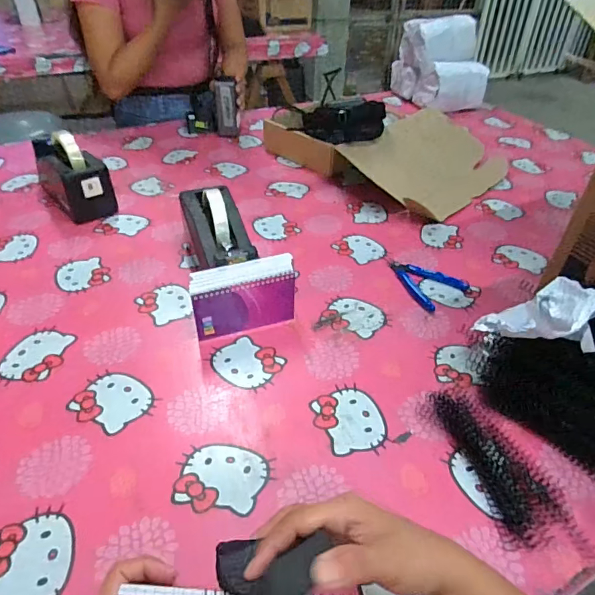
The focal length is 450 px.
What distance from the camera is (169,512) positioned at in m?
0.410

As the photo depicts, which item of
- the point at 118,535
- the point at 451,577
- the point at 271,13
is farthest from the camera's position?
the point at 271,13

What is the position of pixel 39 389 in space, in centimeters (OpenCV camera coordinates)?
(-29.7, 10.6, 51.3)

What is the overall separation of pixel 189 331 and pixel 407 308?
29.9cm

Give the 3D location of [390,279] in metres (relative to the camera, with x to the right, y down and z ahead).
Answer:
(0.140, -0.027, 0.676)

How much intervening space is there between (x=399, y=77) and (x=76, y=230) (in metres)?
1.061

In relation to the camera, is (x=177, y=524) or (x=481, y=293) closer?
(x=177, y=524)

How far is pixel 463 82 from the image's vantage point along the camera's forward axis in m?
1.197

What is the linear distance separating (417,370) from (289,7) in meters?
2.158

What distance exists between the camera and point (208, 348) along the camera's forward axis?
563 mm

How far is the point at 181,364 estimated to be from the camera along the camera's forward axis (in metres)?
0.543

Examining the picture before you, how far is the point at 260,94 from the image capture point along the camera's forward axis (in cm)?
215.6

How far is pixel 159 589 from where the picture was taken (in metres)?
0.296

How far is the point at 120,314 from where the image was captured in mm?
607

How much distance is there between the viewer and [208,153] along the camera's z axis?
102.1 centimetres

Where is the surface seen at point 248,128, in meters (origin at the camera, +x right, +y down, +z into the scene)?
(-0.129, -0.442, 1.168)

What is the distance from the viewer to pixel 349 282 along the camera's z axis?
671 millimetres

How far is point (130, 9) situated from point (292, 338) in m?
0.903

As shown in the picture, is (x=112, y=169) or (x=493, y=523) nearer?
(x=493, y=523)

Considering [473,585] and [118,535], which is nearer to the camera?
[473,585]

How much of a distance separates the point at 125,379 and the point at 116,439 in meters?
0.079

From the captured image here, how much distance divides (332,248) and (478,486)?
0.420m

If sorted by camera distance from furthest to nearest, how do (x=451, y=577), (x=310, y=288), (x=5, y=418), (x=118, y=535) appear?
(x=310, y=288), (x=5, y=418), (x=118, y=535), (x=451, y=577)
